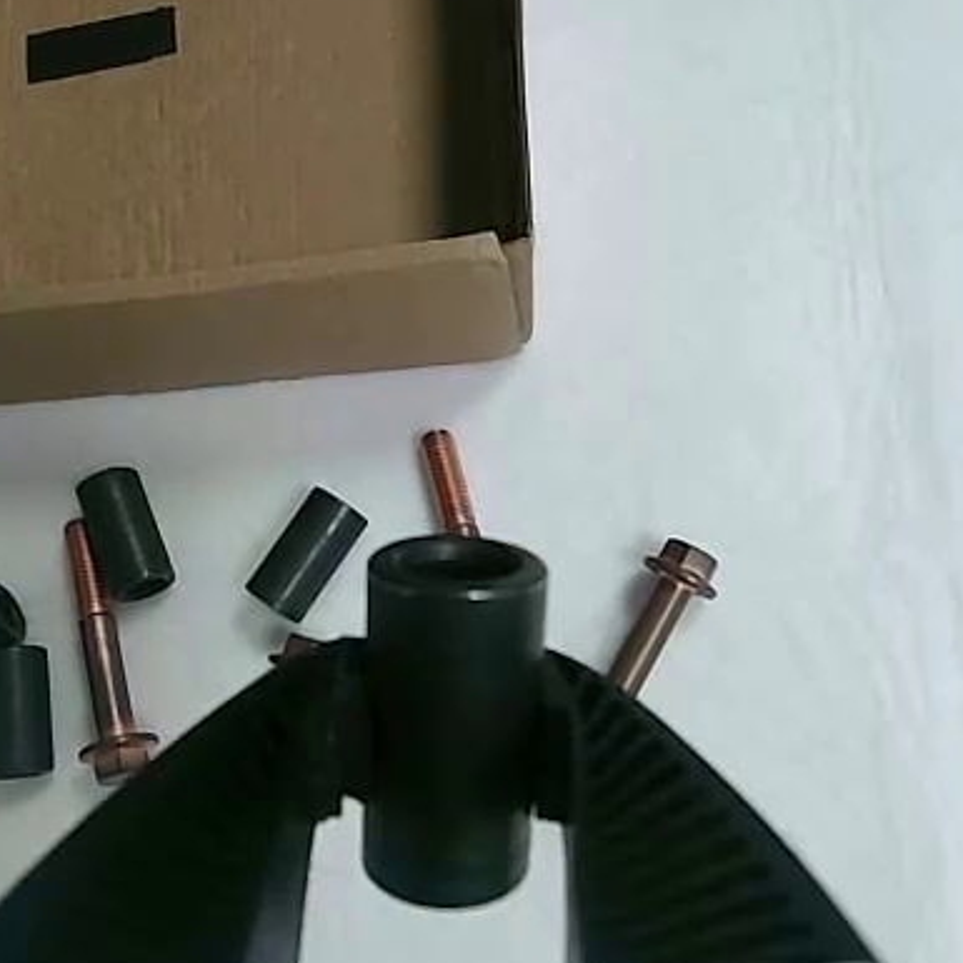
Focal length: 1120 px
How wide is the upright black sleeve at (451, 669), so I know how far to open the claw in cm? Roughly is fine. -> About 2 centimetres
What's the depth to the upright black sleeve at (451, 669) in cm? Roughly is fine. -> About 13 centimetres
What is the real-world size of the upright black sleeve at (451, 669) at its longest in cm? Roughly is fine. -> About 4 centimetres
